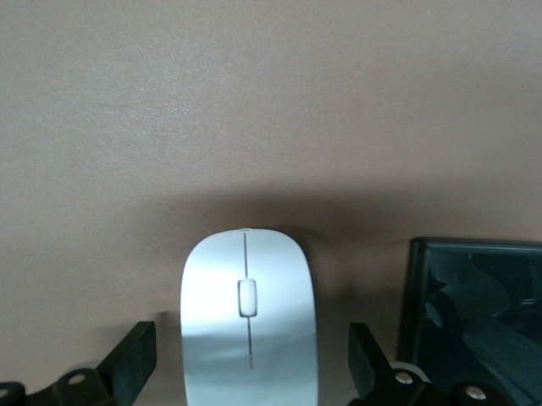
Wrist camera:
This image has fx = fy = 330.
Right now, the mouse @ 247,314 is 0.03 meters from the gripper tips.
